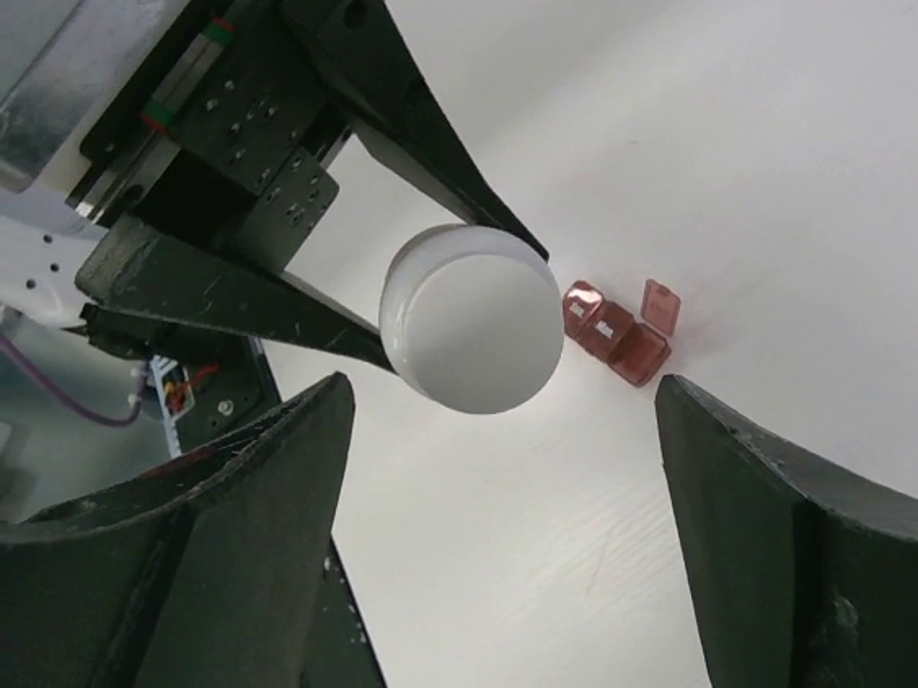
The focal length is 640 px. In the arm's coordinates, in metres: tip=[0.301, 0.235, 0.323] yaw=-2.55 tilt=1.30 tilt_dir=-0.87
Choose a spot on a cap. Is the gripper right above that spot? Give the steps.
Cap: at (473, 317)
Going straight down, the gripper lands at: (508, 390)
Error right in the picture ≈ -0.005 m
Error up in the picture ≈ 0.016 m
Picture right, in the arm's axes = (cos(yaw), sin(yaw)) = (cos(-2.55), sin(-2.55)) = (-0.830, -0.558)
Picture up, in the arm's axes = (-sin(yaw), cos(yaw)) = (0.558, -0.830)
Move = error right × picture right + error up × picture up = -0.005 × (-0.830, -0.558) + 0.016 × (0.558, -0.830) = (0.013, -0.010) m
Target = tip + move = (0.301, 0.235) + (0.013, -0.010) = (0.314, 0.225) m
Length of the move = √(0.013² + (-0.010)²) = 0.016 m
Lined up (within 0.02 m)? 0.016 < 0.02, so yes
